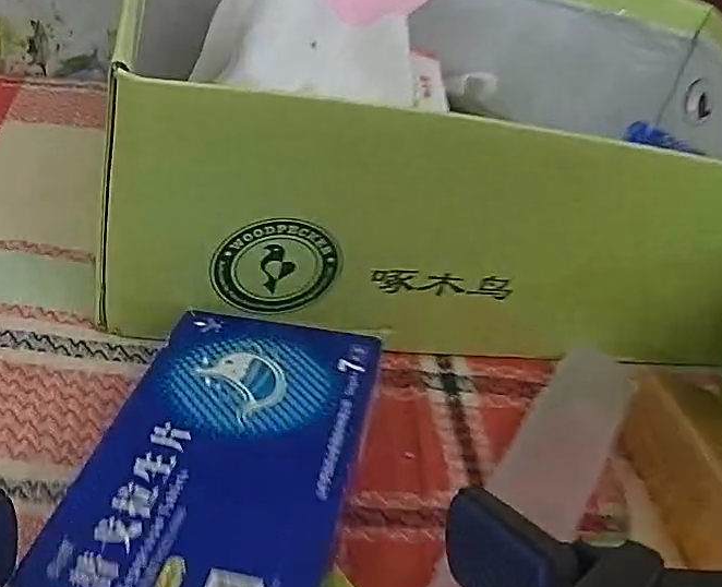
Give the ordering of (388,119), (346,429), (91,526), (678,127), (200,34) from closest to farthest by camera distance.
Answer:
(91,526), (346,429), (388,119), (200,34), (678,127)

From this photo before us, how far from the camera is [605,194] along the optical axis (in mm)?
220

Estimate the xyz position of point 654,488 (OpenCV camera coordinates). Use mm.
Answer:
(91, 58, 232)

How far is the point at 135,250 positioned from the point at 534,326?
0.127 m

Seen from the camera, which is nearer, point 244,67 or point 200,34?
point 244,67

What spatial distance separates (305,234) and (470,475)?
0.270 feet

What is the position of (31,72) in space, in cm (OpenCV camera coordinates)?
(-15.2, -10.5, 34.8)

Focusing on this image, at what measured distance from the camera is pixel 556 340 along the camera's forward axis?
26.5 cm

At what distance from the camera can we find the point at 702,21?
0.360 meters

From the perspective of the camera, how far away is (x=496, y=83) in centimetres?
36.3

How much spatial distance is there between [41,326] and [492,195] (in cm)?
13.2

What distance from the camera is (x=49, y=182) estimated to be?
27.0cm

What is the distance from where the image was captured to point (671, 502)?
22.1 centimetres

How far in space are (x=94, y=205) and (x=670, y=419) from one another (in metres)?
0.202

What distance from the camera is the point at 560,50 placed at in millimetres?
359

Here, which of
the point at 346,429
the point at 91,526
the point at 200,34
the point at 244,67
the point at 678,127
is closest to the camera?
the point at 91,526

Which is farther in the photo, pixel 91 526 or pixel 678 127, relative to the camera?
pixel 678 127

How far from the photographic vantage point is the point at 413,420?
0.773ft

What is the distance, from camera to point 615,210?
225 mm

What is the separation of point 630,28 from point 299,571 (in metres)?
0.316

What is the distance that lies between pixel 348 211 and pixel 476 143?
37 mm

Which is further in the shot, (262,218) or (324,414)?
(262,218)

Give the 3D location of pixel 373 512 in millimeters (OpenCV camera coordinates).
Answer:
(4, 57, 207)
